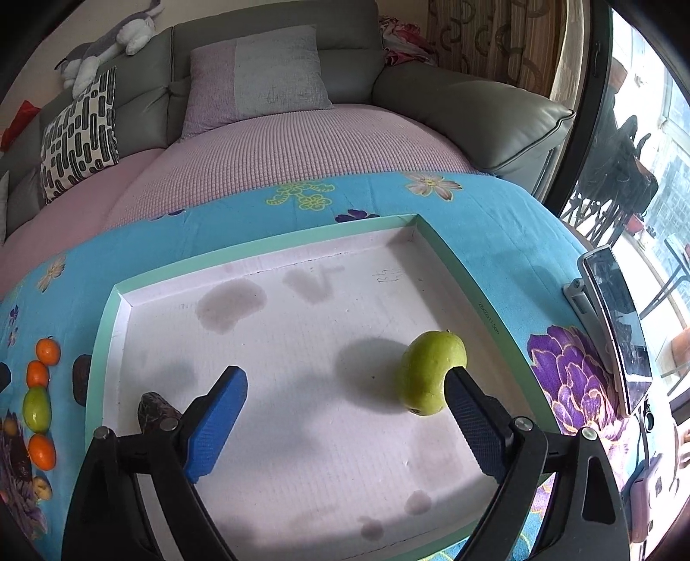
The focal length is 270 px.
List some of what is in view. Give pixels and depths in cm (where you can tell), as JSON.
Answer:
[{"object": "stand", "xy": [594, 315]}, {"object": "tray", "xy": [268, 242], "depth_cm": 20.4}, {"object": "date", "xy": [155, 412], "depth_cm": 11.3}]

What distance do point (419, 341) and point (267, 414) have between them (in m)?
0.100

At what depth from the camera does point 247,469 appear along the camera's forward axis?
12.3 centimetres

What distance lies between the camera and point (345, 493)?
11.7 cm

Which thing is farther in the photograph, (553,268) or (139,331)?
(553,268)

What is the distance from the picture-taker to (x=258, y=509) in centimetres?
10.8

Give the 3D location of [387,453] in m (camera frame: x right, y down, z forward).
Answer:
(0.025, 0.090, 0.132)

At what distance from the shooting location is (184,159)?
39.8 centimetres

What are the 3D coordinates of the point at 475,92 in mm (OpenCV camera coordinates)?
(278, -432, 382)

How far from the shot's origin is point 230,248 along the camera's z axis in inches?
7.77

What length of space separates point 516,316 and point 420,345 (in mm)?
115

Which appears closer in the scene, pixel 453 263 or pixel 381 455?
pixel 381 455

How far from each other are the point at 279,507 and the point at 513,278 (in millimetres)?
261

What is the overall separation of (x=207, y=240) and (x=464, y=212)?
0.290 m

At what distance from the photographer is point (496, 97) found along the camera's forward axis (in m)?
0.347

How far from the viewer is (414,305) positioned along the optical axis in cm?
19.7

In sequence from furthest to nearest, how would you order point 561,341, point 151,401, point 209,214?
point 209,214 > point 561,341 > point 151,401

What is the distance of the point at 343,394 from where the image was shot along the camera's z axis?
15.5 cm
